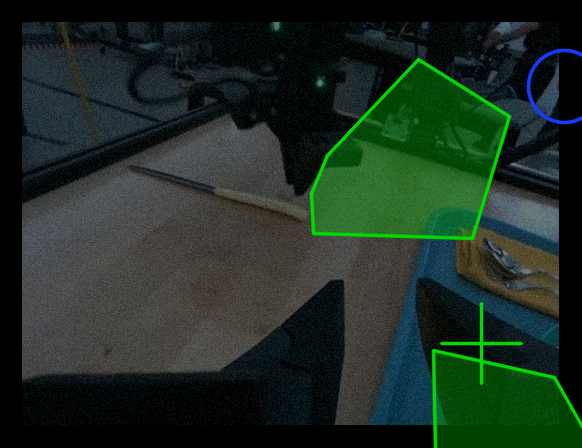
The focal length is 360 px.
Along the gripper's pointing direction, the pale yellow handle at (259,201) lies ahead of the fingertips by 29.3cm.
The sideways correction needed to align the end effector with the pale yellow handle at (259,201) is 10.5cm to the left.
